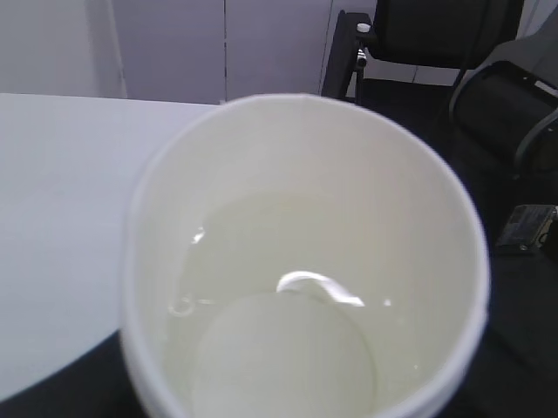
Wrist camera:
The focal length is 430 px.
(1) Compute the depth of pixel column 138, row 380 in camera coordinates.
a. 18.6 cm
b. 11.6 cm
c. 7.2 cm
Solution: c
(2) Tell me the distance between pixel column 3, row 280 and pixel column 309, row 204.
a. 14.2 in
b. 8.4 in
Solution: a
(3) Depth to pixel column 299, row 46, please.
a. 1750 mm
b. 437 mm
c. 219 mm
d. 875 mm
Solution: a
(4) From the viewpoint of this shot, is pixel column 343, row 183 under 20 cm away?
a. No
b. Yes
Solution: b
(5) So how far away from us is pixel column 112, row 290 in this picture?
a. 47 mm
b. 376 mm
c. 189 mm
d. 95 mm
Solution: b
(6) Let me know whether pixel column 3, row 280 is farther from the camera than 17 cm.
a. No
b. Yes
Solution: b
